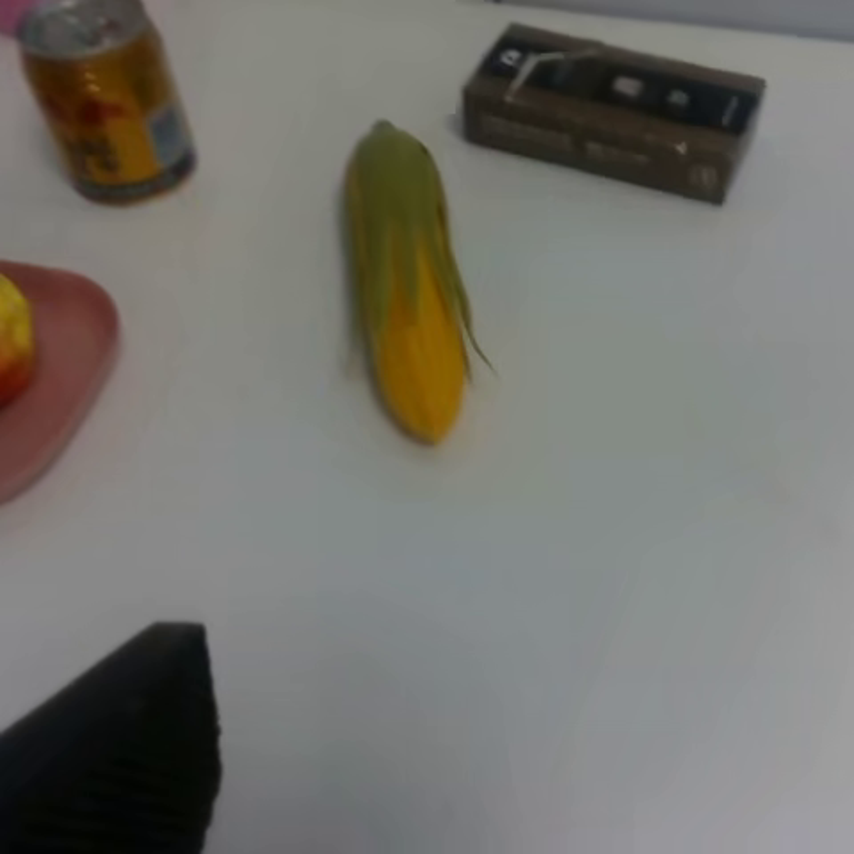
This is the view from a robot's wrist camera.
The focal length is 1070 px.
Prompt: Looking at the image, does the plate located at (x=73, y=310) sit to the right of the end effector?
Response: no

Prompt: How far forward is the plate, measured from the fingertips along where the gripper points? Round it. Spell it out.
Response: thirty-seven centimetres

